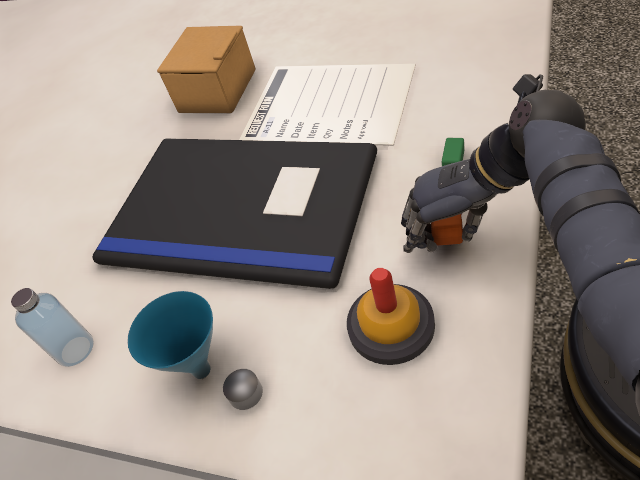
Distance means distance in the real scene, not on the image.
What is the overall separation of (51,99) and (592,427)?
1.330 meters

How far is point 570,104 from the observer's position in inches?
22.75

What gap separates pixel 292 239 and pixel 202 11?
0.802 meters

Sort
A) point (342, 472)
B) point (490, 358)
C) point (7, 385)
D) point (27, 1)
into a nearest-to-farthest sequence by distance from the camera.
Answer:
point (342, 472) → point (490, 358) → point (7, 385) → point (27, 1)

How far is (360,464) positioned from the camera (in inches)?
25.83

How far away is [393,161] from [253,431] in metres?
0.469

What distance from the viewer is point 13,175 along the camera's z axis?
113.8cm

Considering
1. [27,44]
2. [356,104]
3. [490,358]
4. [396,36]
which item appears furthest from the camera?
[27,44]

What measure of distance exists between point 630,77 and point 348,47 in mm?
1338

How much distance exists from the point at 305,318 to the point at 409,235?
0.581ft

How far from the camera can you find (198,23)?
1.372m

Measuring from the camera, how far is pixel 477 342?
28.36 inches

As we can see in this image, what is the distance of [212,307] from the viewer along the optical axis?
83.7 centimetres

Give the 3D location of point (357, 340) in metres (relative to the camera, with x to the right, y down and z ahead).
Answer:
(0.046, 0.123, 0.734)

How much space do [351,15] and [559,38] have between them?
134.4 cm

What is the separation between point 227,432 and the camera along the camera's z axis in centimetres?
71.2

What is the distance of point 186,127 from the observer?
1123 mm

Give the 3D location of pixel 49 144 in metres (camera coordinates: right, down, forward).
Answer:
(-0.533, -0.188, 1.181)

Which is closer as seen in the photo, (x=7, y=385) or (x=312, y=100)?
(x=7, y=385)

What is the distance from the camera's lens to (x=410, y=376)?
2.330ft

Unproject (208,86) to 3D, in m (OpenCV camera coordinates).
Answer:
(-0.201, -0.277, 1.082)

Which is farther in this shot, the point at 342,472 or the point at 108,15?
the point at 108,15

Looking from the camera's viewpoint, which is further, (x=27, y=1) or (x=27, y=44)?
(x=27, y=1)
